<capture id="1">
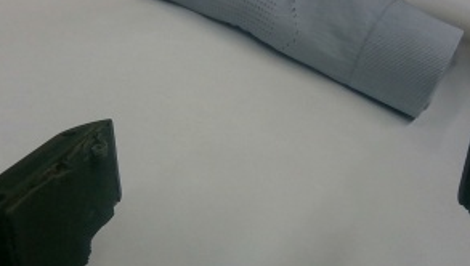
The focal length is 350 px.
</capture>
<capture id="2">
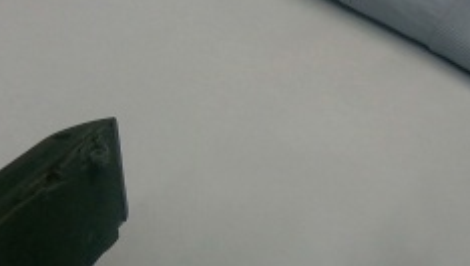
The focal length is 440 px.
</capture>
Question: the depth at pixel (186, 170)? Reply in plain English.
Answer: Estimated at 18.4 centimeters.

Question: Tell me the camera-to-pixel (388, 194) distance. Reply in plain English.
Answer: Its depth is about 17.9 centimeters.

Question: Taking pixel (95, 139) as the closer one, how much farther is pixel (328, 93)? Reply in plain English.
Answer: Approximately 13.9 centimeters.

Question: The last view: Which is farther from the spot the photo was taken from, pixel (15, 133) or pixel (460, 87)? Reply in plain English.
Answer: It's pixel (460, 87).

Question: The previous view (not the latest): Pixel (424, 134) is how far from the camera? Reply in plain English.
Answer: Somewhere near 23.5 centimeters.

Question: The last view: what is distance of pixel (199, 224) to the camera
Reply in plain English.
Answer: It's roughly 16.7 centimeters from the lens.

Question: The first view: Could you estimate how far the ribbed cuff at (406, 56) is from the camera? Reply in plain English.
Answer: Roughly 23.7 centimeters from the viewpoint.

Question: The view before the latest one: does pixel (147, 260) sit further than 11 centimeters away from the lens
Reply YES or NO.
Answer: YES

